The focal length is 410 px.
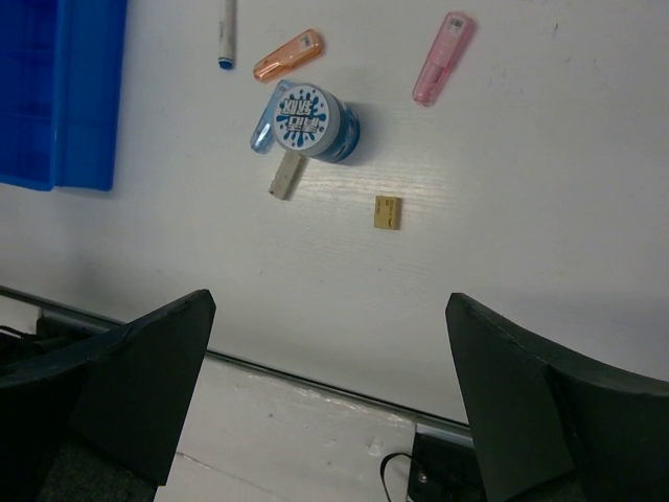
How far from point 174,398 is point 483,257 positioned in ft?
1.06

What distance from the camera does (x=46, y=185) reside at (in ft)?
1.65

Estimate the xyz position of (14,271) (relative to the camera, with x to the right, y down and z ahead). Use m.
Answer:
(-0.552, 0.039, 0.678)

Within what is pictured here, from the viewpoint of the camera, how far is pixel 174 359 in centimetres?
11.8

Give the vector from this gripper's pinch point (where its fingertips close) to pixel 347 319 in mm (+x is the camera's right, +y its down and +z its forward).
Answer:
(10, 58, 294)

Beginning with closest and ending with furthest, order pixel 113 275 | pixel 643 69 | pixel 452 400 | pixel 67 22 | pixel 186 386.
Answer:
1. pixel 186 386
2. pixel 643 69
3. pixel 452 400
4. pixel 67 22
5. pixel 113 275

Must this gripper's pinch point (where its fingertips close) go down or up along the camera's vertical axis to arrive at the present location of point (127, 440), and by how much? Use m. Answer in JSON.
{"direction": "down", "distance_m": 0.026}

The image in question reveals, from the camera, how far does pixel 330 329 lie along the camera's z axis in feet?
1.49

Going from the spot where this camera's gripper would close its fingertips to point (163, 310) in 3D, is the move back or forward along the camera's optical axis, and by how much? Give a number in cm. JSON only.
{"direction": "back", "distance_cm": 2.8}

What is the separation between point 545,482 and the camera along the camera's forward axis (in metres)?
0.08

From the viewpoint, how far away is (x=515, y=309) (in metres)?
0.38

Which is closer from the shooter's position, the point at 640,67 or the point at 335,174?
the point at 640,67

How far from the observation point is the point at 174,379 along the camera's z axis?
118 millimetres

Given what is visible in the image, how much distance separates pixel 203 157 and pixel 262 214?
0.11 meters

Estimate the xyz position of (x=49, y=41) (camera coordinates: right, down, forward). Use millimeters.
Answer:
(-435, -305, 600)

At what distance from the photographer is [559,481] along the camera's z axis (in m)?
0.07

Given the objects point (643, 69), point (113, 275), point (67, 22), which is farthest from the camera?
point (113, 275)

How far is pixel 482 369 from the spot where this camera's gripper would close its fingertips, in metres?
0.06

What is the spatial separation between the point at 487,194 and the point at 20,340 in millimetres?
584

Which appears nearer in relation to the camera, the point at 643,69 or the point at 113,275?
the point at 643,69

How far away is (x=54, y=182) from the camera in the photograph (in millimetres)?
497

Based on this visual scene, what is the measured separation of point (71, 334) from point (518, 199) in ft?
2.08

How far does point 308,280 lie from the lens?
0.46 metres

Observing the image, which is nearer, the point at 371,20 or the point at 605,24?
the point at 605,24

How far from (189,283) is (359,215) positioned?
9.83 inches

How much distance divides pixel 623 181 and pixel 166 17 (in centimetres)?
54.5

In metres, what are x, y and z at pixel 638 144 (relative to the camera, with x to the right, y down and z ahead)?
(0.240, -0.084, 0.330)
